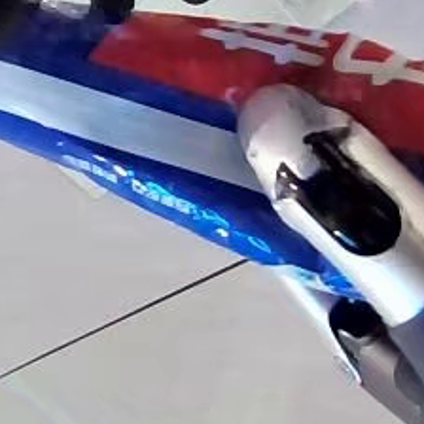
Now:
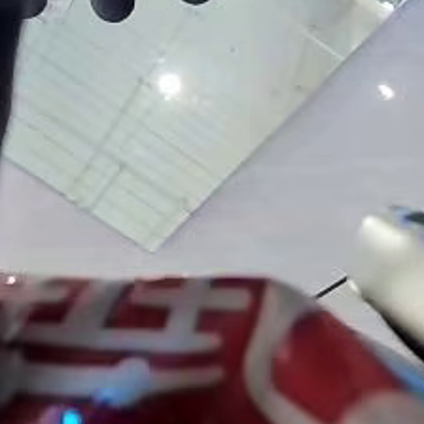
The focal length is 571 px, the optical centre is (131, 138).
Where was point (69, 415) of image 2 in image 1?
moved
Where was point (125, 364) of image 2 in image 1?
moved
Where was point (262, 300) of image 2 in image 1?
moved
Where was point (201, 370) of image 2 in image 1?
moved
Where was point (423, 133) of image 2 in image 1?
hidden
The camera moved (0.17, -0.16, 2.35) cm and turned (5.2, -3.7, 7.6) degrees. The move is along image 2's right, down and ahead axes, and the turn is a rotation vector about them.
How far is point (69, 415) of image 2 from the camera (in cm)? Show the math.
Match in image 1: it moved, so can't triangulate
Estimated depth ≈ 8.8 cm
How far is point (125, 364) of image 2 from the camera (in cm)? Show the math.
Match in image 1: it moved, so can't triangulate
Estimated depth ≈ 9.4 cm
